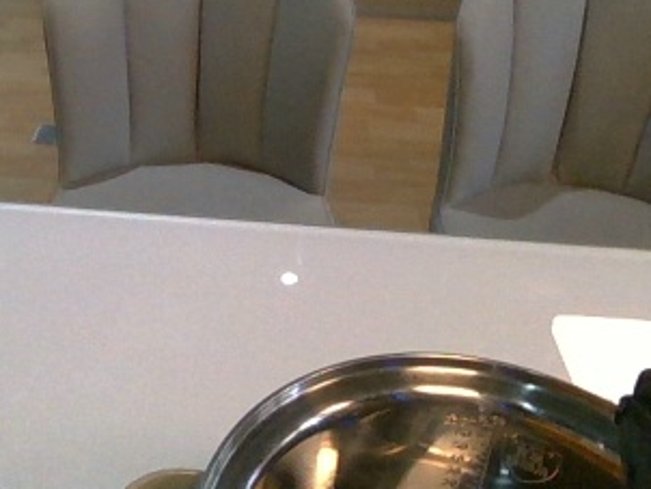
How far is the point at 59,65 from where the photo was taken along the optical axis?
1285 millimetres

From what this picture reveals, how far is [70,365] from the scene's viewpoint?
0.62m

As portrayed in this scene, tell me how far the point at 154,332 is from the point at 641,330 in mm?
388

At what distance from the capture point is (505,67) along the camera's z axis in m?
1.36

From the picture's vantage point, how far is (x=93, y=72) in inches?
52.12

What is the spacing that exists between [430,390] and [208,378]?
23.8 centimetres

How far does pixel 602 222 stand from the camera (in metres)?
1.44

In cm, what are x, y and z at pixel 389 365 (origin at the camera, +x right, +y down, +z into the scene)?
(2.9, 5.9, 43.3)

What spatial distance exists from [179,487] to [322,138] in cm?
100.4

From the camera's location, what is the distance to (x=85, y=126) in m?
1.35

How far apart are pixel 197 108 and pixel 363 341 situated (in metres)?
0.87

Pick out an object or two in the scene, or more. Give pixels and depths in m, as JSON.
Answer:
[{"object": "pot", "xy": [445, 390], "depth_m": 0.430}]

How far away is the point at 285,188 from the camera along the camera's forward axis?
1.44 meters

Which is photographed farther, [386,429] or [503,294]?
[503,294]

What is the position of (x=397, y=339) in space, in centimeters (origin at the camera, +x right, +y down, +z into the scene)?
(5.3, 7.3, 68.9)

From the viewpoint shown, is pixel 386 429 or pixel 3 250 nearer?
pixel 386 429

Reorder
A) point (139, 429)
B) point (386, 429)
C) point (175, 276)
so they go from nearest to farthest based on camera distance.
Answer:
point (386, 429), point (139, 429), point (175, 276)

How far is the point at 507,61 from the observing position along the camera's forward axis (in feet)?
4.47
